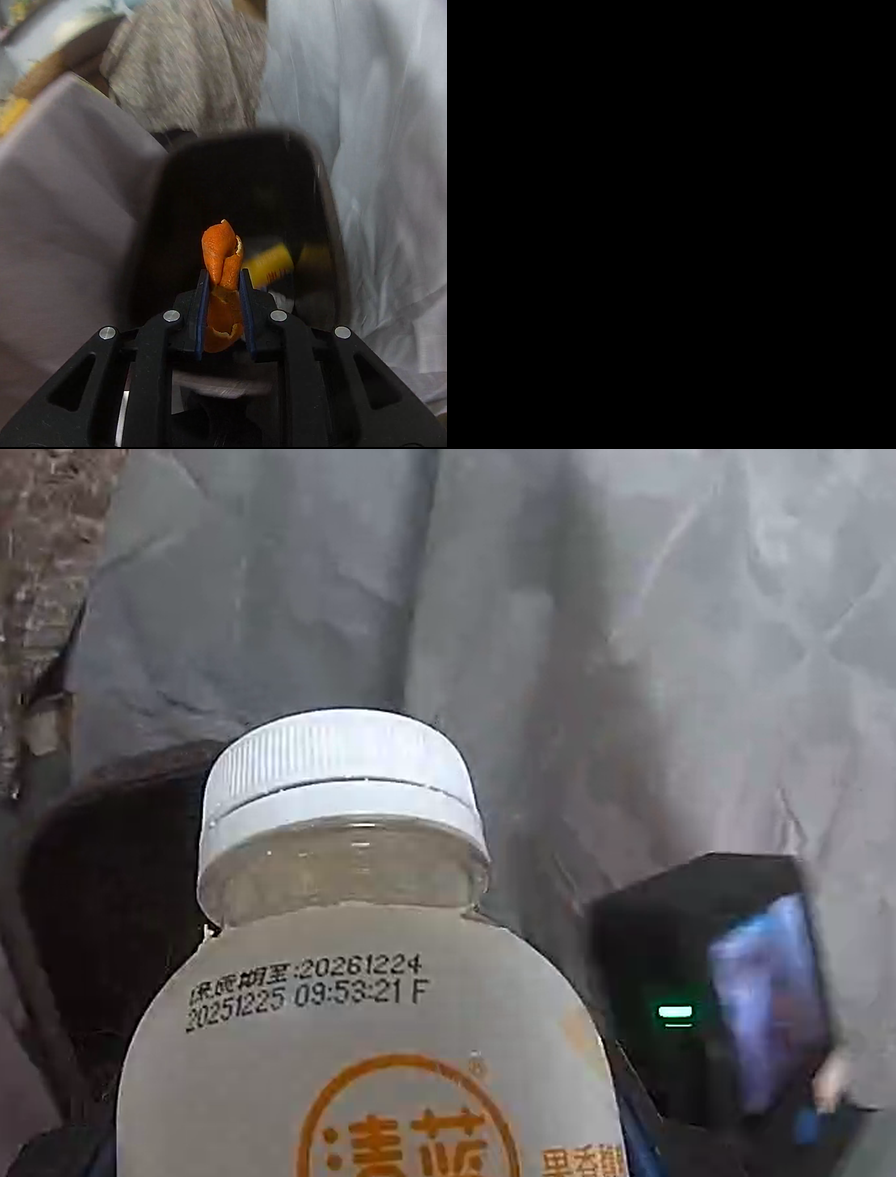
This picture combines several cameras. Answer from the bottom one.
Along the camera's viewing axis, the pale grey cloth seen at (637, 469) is 343 mm out.
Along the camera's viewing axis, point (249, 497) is 510 mm out.
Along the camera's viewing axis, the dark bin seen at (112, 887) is 428 mm out.
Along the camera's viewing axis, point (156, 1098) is 73 mm out.
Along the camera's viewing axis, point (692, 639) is 346 mm out.
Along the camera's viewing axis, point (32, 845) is 351 mm out.
